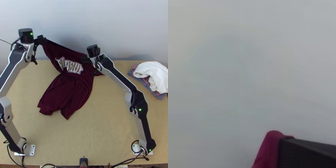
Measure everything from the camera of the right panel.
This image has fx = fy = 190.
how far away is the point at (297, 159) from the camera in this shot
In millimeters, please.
82 millimeters

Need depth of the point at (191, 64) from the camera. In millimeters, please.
240 millimeters

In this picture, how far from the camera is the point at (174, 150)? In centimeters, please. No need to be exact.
32 centimeters

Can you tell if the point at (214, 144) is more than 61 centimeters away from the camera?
no

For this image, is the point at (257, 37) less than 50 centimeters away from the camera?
yes

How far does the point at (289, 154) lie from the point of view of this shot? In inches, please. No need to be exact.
3 inches

